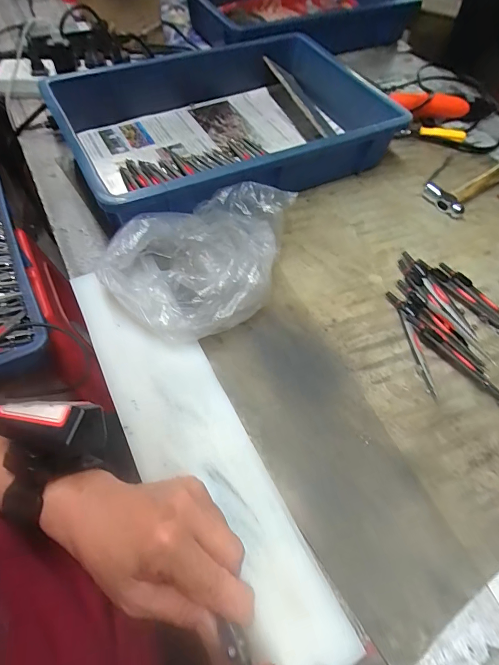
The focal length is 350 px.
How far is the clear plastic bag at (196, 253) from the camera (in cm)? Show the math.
Opposite edges: (97, 265), (294, 201)
Actual size: about 22.9 cm
Size in the image = sqrt((294 - 97)^2 + (265 - 201)^2) = 207 px
Depth = focal length * actual size / size in the image = 350 * 22.9 / 207 = 38.7 cm
